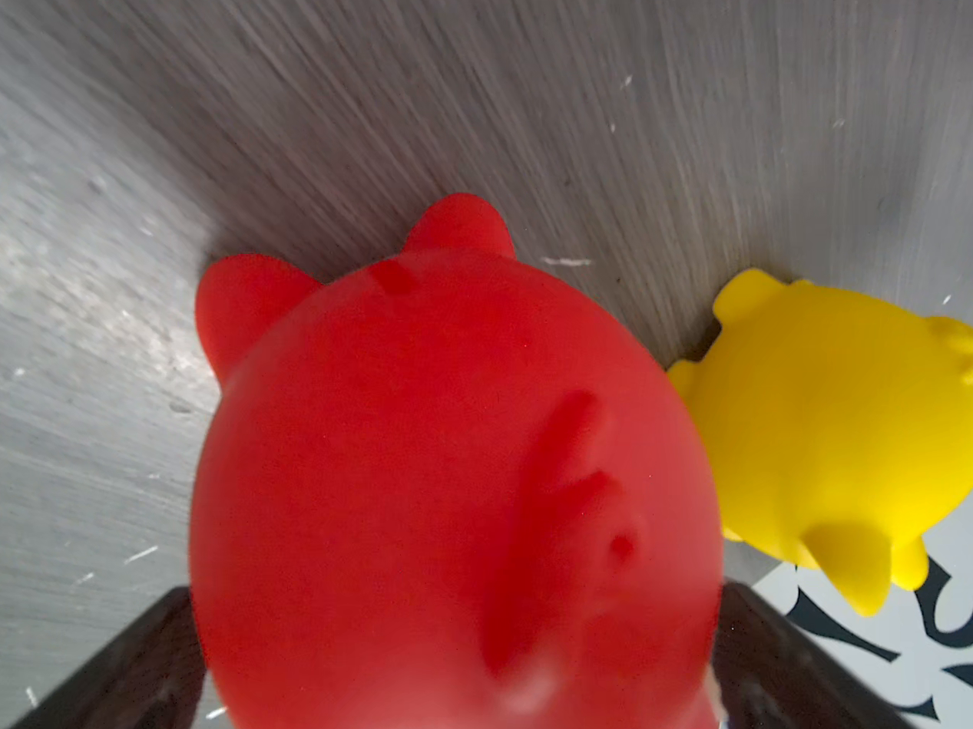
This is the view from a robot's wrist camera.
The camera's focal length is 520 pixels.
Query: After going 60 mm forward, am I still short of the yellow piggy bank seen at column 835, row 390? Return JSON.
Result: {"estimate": true}
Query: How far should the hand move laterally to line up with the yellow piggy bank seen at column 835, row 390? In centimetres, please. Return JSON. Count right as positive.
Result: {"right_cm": 14.1}
